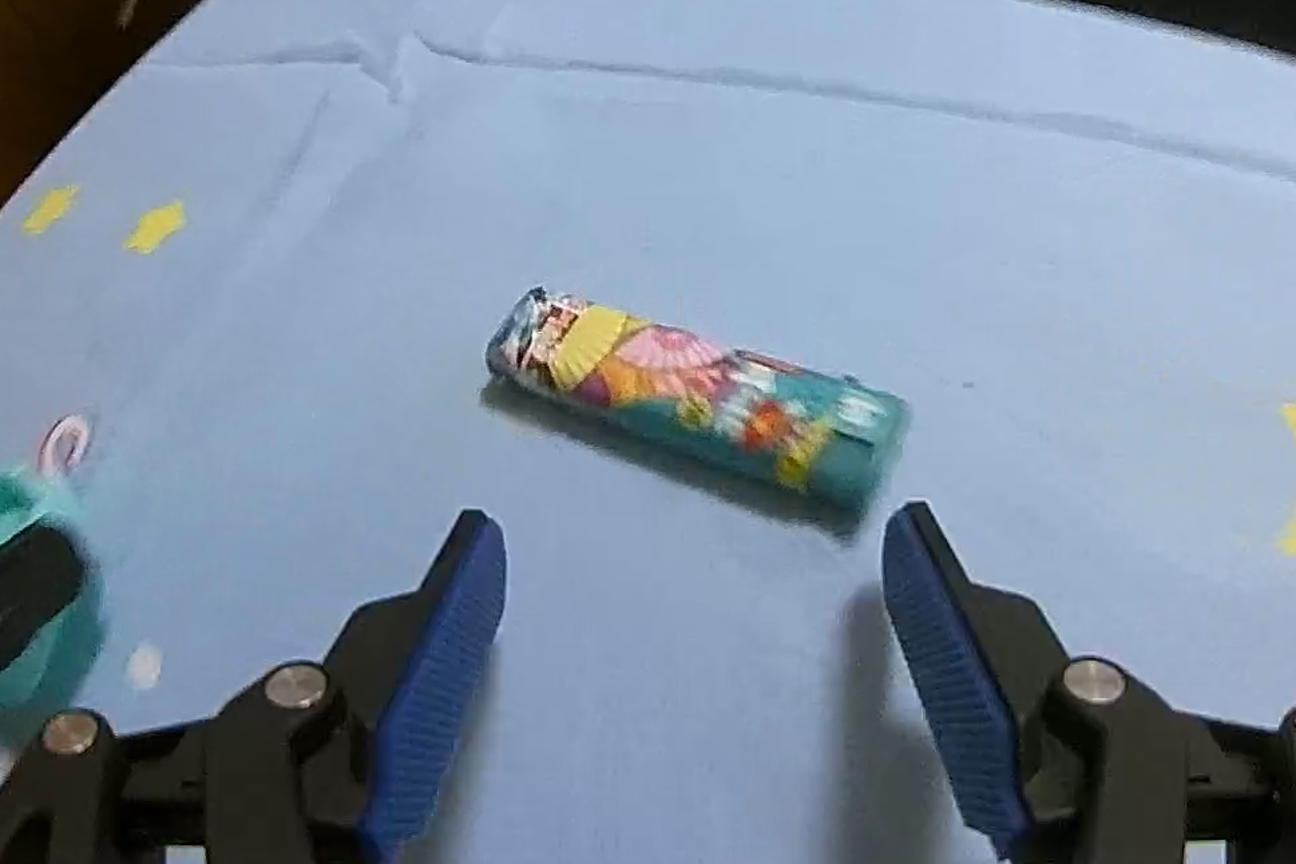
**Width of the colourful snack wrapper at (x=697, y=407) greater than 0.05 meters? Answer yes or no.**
no

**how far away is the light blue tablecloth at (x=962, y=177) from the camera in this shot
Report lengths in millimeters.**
185

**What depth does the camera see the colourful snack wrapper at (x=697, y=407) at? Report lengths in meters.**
0.143

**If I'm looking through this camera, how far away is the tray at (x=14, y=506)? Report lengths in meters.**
0.129

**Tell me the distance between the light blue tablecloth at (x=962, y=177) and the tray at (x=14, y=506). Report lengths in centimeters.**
23.0

